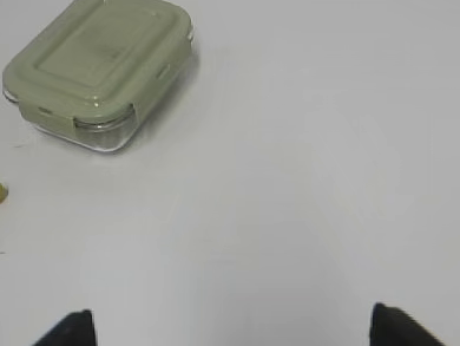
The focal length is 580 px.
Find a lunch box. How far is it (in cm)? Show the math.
Location: (100, 69)
Edges: (51, 23), (157, 105)
Size in pixels = sqrt((157 - 51)^2 + (105 - 23)^2) = 134 px
Real size: about 10.5 cm
Depth = focal length * real size / size in pixels = 580 * 10.5 / 134 = 45.4 cm
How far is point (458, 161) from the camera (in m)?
0.450
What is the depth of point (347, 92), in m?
0.493
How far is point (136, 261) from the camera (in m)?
0.397
